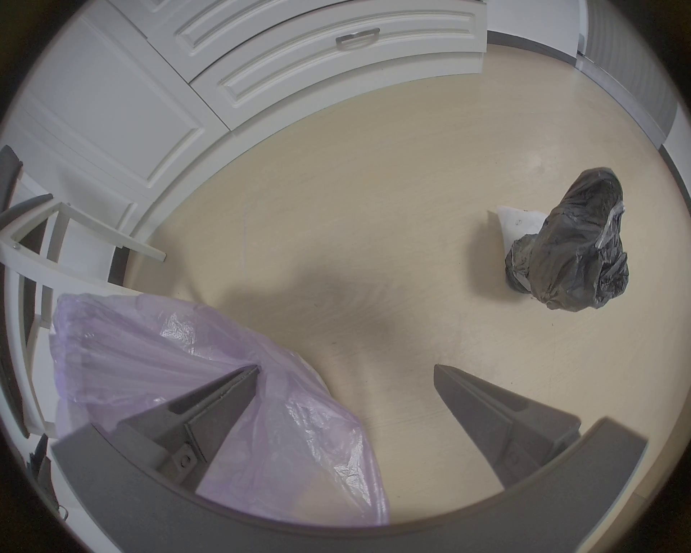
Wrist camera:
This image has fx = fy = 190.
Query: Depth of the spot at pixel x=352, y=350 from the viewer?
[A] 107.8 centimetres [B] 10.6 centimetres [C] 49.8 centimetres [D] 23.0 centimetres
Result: D
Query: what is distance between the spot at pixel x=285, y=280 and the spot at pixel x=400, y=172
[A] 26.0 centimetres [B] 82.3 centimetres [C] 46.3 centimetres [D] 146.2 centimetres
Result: A
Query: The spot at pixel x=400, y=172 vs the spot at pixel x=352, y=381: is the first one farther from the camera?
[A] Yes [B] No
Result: A
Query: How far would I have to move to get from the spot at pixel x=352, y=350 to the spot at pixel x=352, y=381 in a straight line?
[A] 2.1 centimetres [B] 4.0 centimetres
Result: B
